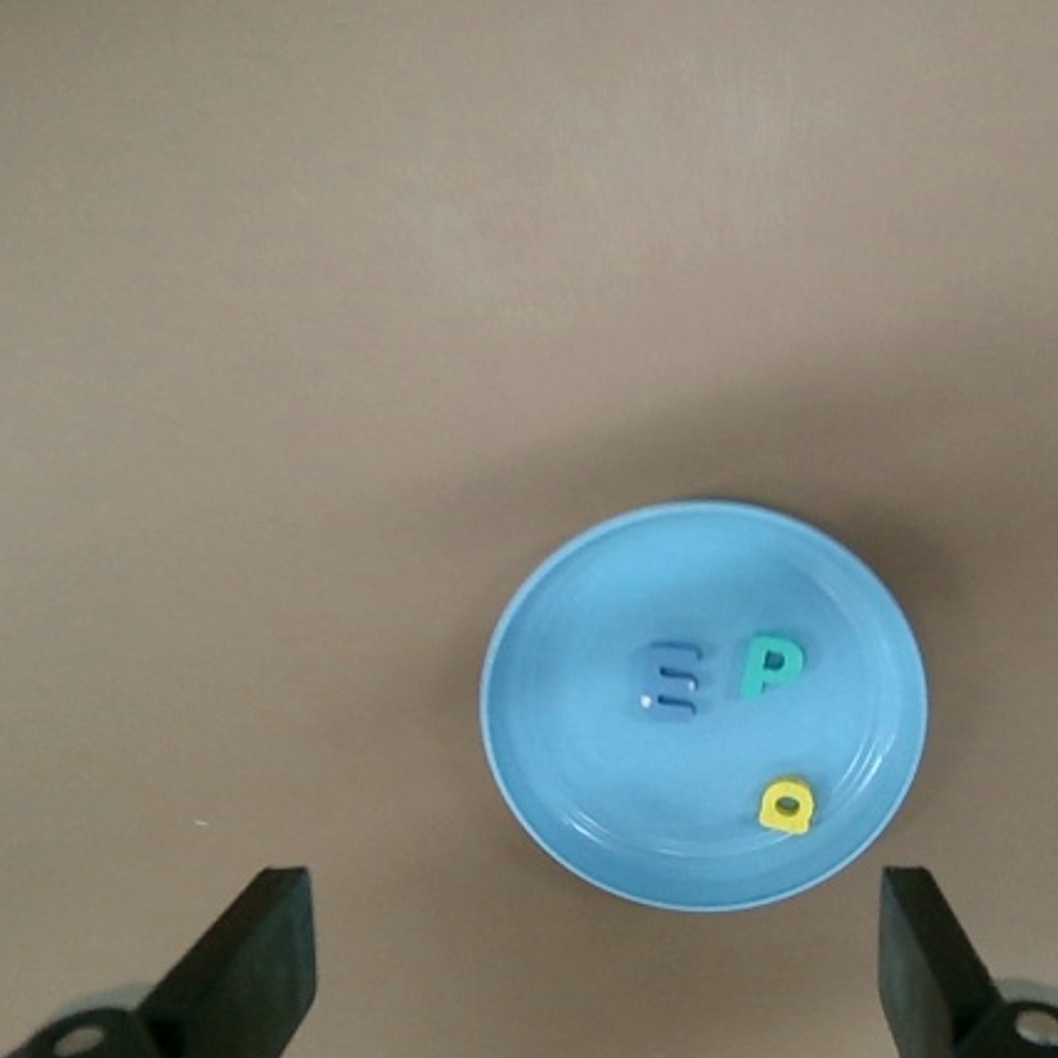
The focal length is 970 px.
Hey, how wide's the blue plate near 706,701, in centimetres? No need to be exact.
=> 20
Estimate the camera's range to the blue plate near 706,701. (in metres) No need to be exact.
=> 0.45
